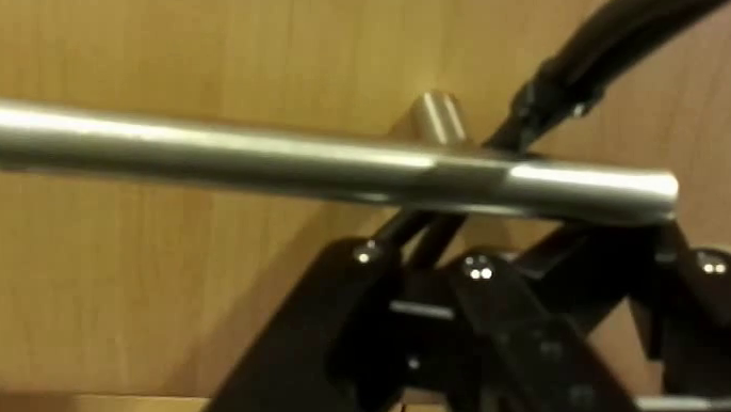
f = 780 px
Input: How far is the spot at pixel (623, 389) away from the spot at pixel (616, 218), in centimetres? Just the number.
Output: 4.7
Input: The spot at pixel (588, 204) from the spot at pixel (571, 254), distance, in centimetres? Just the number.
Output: 1.0
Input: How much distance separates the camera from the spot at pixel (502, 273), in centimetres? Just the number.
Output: 12.1
